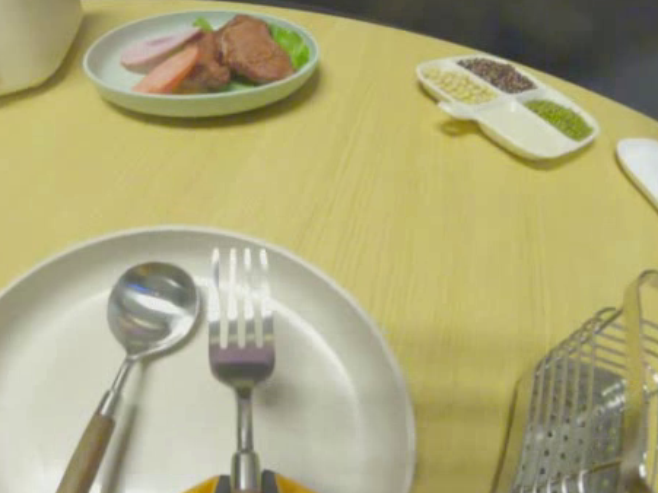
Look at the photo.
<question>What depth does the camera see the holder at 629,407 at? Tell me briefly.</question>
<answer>Estimated at 128mm.</answer>
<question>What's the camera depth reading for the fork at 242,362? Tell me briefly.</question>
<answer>Approximately 154mm.</answer>
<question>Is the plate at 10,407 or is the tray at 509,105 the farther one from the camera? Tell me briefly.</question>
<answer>The tray, by depth.</answer>
